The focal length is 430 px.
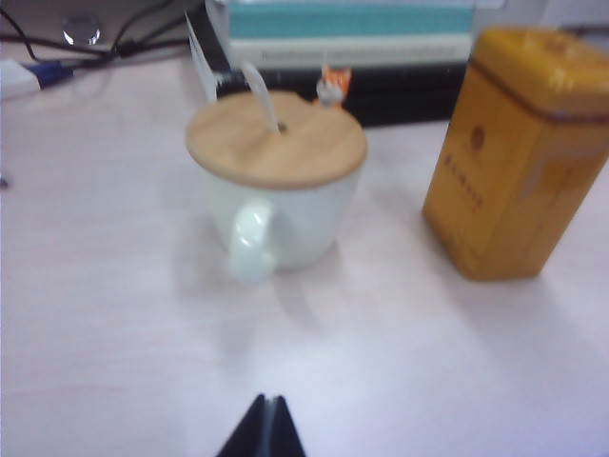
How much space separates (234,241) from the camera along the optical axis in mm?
209

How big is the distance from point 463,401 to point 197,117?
21.3 centimetres

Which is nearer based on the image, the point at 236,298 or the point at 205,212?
the point at 236,298

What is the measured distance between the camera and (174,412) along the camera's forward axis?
20.4 cm

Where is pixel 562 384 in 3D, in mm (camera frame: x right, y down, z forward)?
(133, 82, 230)

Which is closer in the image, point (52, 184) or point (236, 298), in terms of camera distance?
point (236, 298)

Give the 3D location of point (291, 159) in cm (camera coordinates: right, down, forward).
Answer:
(-1.1, -3.7, 22.8)

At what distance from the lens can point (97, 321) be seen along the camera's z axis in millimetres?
238

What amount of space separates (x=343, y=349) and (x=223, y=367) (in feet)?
0.213

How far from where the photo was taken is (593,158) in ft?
0.756

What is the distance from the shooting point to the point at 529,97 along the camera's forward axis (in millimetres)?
216

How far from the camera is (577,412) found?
0.219 metres

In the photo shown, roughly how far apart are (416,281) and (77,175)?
266 millimetres

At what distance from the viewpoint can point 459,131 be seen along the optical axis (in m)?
0.279

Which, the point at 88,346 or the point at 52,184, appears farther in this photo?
the point at 52,184

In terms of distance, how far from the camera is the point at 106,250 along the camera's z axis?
0.279 m

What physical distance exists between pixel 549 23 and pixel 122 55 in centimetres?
51.2

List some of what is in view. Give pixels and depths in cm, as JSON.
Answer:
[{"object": "mug", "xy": [277, 204], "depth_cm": 22.3}]
